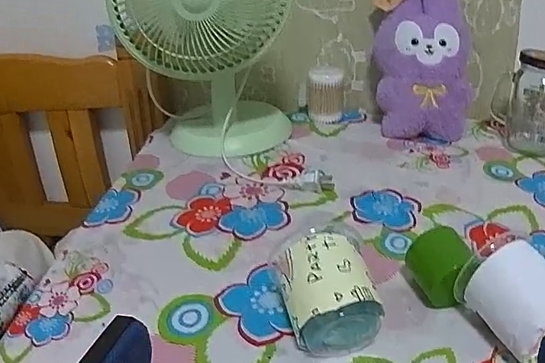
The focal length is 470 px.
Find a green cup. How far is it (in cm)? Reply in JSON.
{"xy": [436, 276], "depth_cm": 34.9}
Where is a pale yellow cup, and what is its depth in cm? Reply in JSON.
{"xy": [333, 291], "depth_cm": 29.7}
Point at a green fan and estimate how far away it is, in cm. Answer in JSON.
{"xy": [204, 20], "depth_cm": 47.0}
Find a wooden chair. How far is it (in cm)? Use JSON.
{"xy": [32, 127], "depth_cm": 73.1}
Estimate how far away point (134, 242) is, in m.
0.43
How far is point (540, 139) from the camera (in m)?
0.61
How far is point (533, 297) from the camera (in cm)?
29.8
